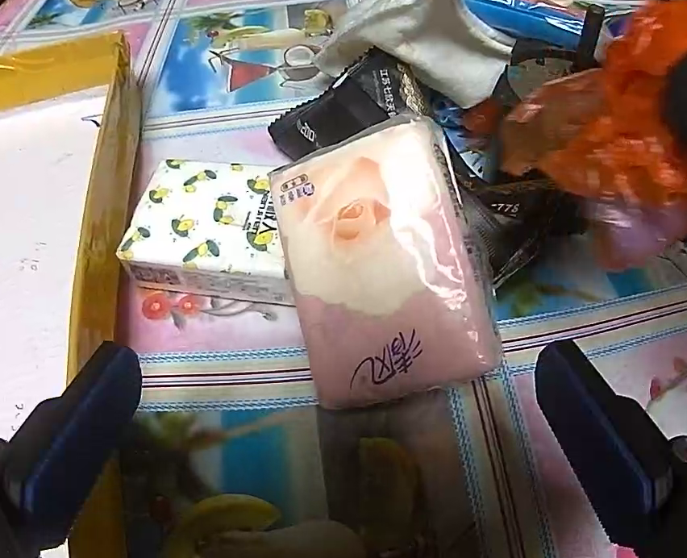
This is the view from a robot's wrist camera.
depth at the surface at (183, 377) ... 7 inches
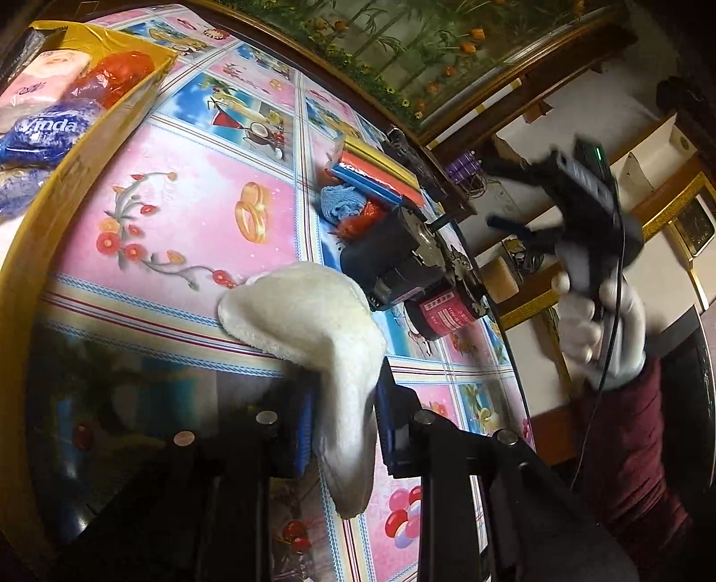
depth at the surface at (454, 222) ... 23 inches
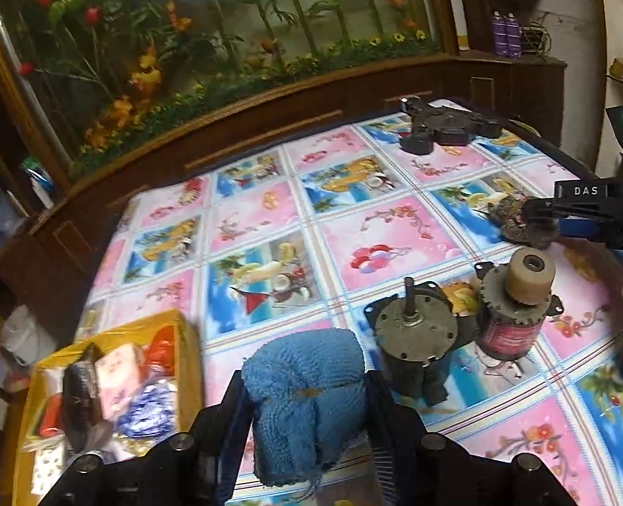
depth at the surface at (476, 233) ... 13 inches
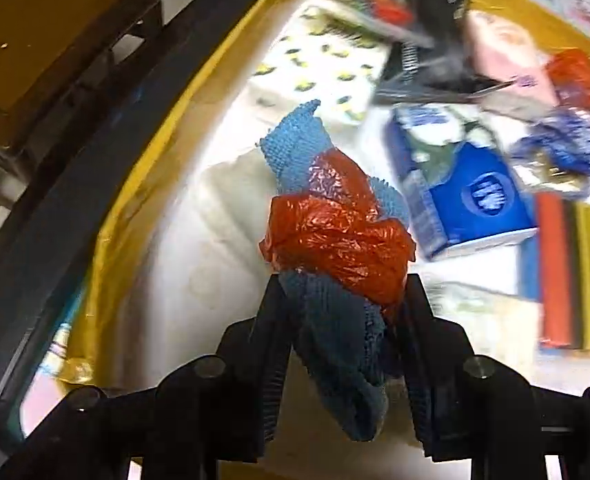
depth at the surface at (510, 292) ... 7 inches
